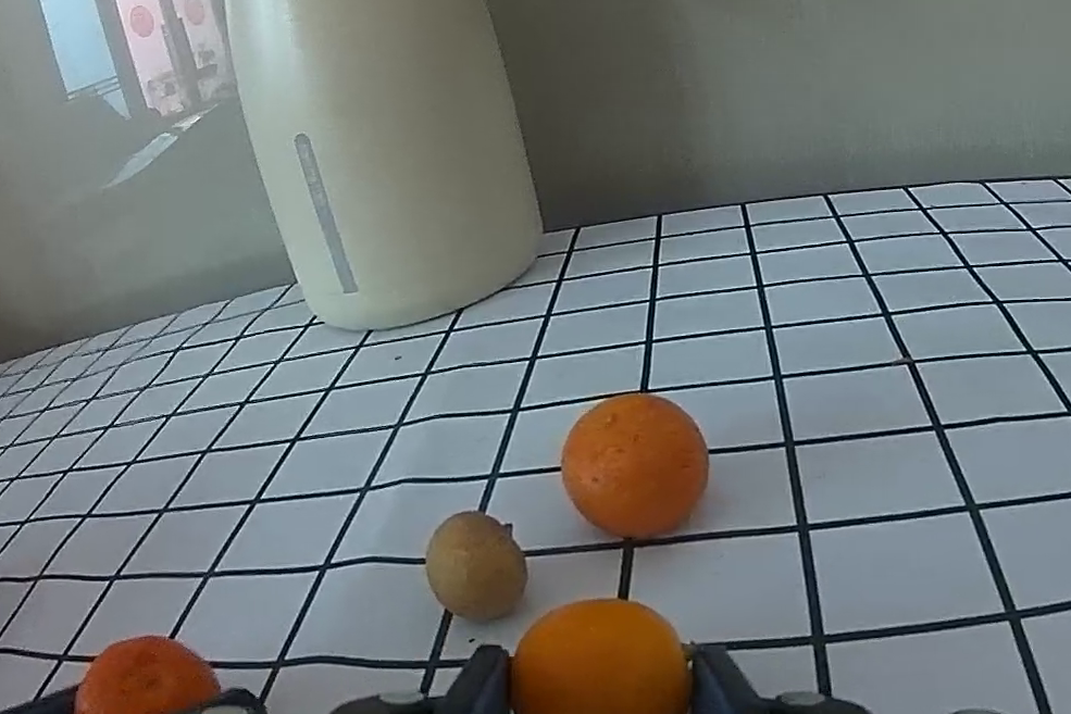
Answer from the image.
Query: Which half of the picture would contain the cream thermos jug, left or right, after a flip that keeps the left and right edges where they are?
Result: left
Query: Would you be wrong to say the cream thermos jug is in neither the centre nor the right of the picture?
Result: no
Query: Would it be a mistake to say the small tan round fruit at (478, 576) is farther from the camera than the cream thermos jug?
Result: yes
